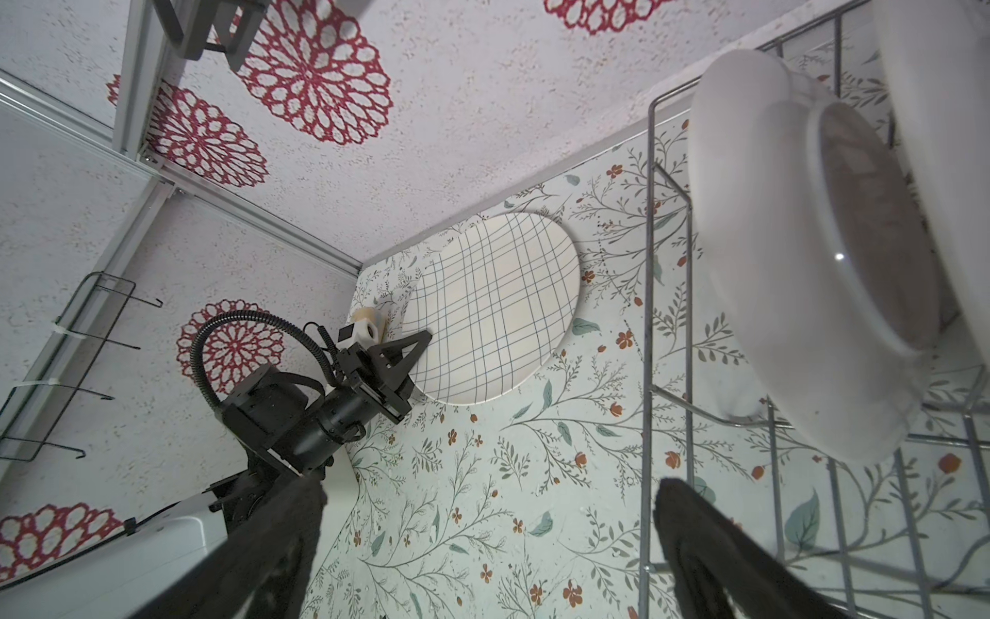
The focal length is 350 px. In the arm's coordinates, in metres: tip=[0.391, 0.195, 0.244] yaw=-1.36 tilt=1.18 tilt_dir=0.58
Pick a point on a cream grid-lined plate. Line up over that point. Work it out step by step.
Cream grid-lined plate: at (493, 305)
Where the gripper would land: (719, 529)
Error right in the picture ≈ -0.190 m
Error up in the picture ≈ 0.244 m
Picture right, in the arm's axes = (cos(yaw), sin(yaw)) = (cos(-1.36), sin(-1.36)) = (0.209, -0.978)
Picture up, in the arm's axes = (-sin(yaw), cos(yaw)) = (0.978, 0.209)
Move = error right × picture right + error up × picture up = -0.190 × (0.209, -0.978) + 0.244 × (0.978, 0.209) = (0.199, 0.237) m
Goal = tip + move = (0.391, 0.195) + (0.199, 0.237) = (0.590, 0.432) m
Length of the move = √(0.199² + 0.237²) = 0.309 m
Lined up to begin with (within 0.02 m)? 0.309 ≥ 0.02, so no
